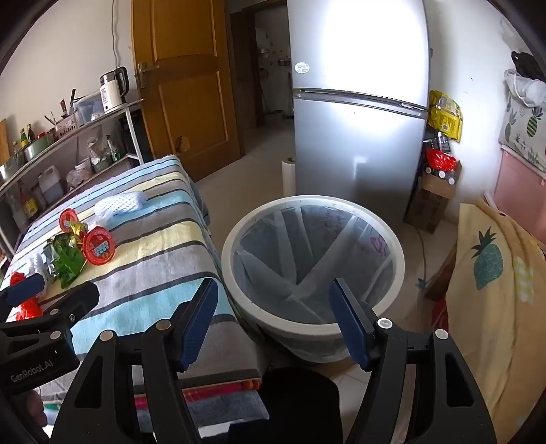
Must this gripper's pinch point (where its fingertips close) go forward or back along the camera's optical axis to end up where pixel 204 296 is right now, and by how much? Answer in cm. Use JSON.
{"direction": "back", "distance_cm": 3.3}

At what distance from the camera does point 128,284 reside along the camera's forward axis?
0.18 metres

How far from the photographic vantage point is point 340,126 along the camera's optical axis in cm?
61.4

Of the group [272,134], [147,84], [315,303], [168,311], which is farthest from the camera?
[272,134]

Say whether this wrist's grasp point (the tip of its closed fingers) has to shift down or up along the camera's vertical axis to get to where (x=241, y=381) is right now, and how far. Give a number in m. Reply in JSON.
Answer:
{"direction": "down", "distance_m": 0.065}

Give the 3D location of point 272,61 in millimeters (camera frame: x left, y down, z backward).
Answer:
(-4, -2763, -2631)

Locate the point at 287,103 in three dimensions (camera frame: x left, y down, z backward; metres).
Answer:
(-0.270, -2.231, -3.234)

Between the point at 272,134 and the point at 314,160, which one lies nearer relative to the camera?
the point at 314,160

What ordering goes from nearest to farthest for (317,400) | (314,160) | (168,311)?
(168,311), (317,400), (314,160)

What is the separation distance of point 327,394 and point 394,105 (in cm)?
71.3

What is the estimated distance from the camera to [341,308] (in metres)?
0.09

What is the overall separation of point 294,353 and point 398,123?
0.64 meters

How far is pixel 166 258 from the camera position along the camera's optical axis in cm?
20.4

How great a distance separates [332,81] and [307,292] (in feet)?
2.08

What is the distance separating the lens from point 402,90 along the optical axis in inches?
16.48

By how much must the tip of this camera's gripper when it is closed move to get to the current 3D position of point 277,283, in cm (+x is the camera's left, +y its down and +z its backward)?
(-1.0, 6.6, -26.7)

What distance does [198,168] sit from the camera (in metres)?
1.46

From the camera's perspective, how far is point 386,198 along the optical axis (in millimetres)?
658

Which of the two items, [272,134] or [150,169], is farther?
[272,134]

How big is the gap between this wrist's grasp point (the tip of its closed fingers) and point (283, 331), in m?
0.08

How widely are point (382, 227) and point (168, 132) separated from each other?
1.37m

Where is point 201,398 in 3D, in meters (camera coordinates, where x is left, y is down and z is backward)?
(0.047, 0.113, -0.102)

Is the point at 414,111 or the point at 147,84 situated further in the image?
the point at 147,84

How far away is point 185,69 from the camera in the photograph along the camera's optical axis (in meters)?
1.01

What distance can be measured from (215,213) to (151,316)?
3.410ft

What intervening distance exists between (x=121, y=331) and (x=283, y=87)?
3884mm

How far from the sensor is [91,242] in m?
0.18
